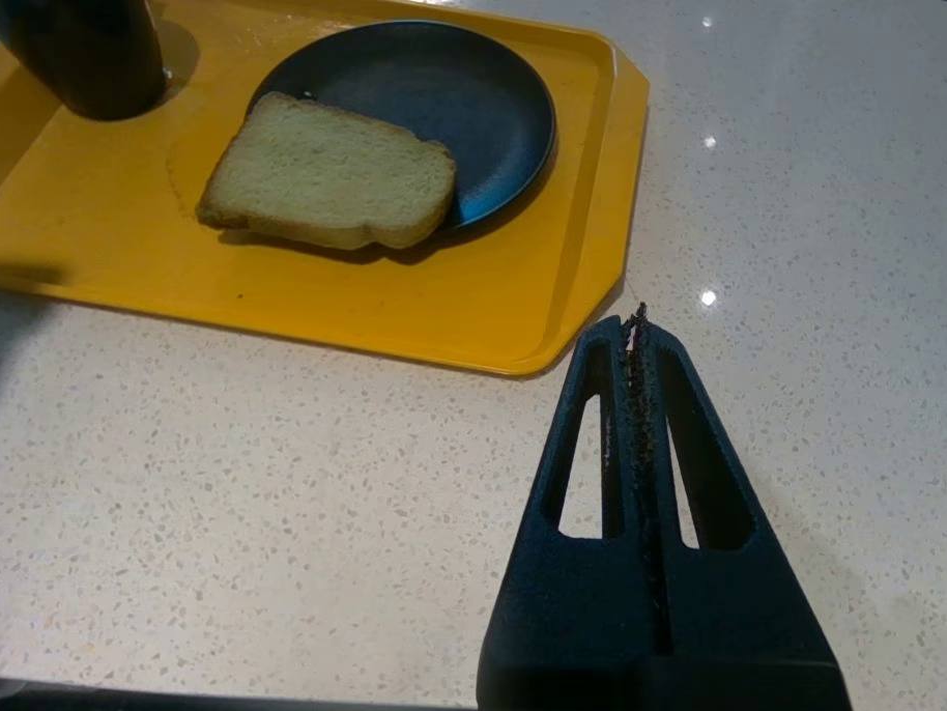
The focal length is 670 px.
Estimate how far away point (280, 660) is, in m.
0.302
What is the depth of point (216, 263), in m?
0.399
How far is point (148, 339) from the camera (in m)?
0.374
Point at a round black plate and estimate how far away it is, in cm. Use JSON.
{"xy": [428, 76], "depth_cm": 47.8}
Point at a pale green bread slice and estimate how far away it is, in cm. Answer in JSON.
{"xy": [326, 179], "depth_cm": 39.4}
